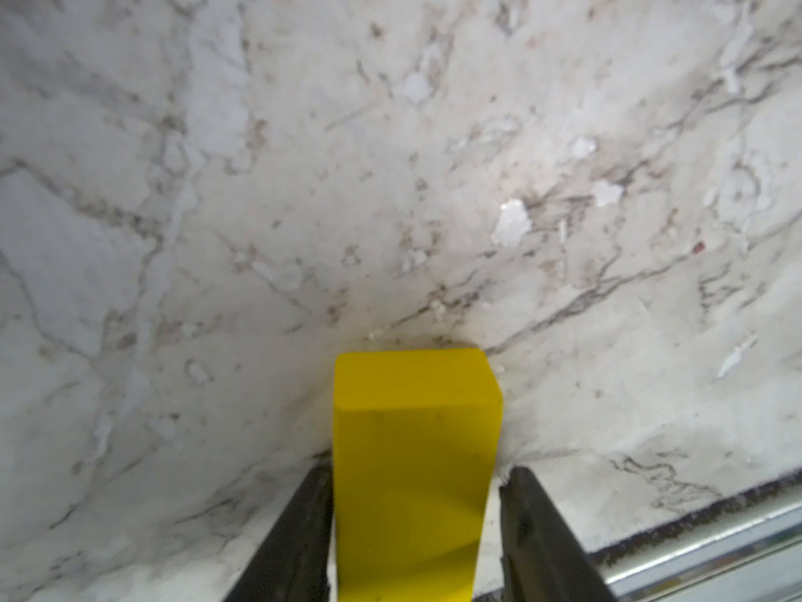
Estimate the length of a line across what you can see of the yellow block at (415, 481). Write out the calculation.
Physical size ~ 2.8 cm
Edges: (334, 481), (489, 481)
Apparent size = 489 - 334 = 155 px
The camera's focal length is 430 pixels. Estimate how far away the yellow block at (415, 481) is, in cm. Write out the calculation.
Depth = focal length * physical size / apparent size = 430 * 2.8 / 155 = 7.8 cm
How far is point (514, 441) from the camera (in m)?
0.103
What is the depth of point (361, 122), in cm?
7.1
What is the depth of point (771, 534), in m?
0.129
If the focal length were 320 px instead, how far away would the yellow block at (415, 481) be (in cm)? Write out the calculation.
Depth = focal length * physical size / apparent size = 320 * 2.8 / 155 = 5.8 cm
